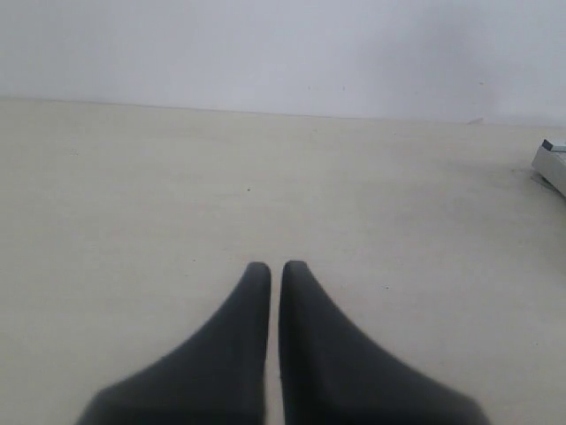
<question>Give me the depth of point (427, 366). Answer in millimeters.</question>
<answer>about 309mm</answer>
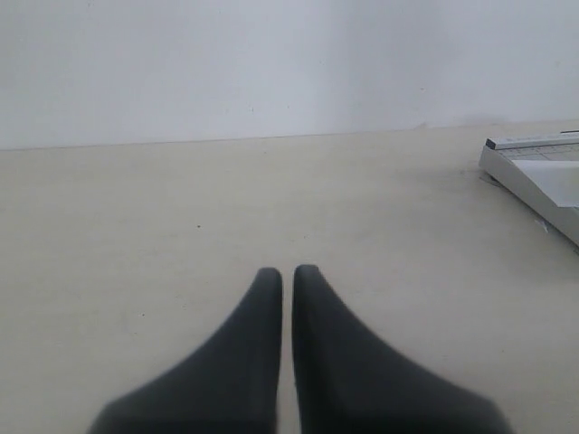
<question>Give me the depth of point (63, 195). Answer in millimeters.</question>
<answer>about 523mm</answer>
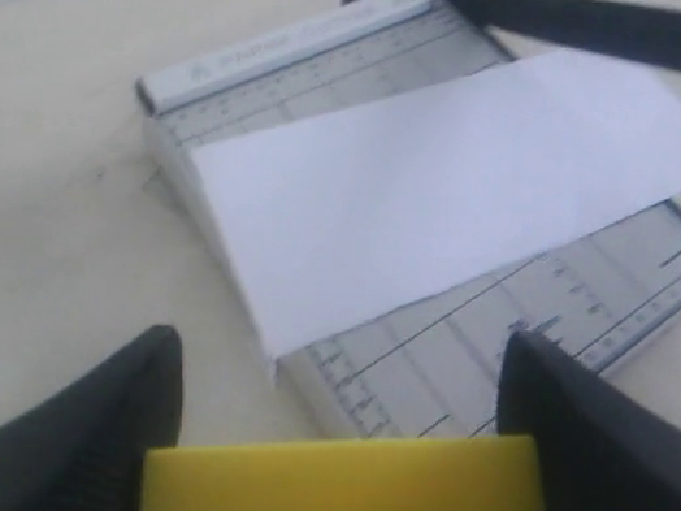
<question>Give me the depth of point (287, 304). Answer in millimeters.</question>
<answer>about 247mm</answer>
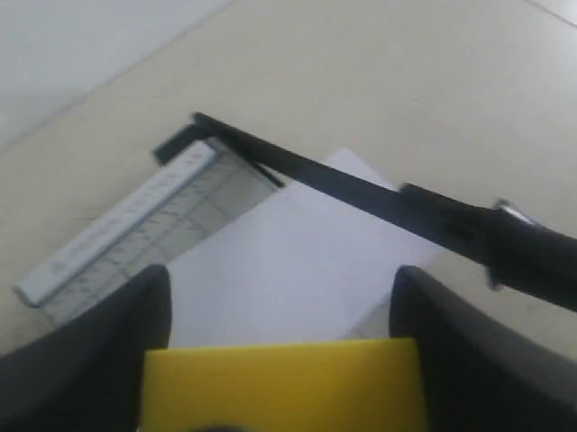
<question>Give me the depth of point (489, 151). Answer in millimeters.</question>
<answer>about 384mm</answer>
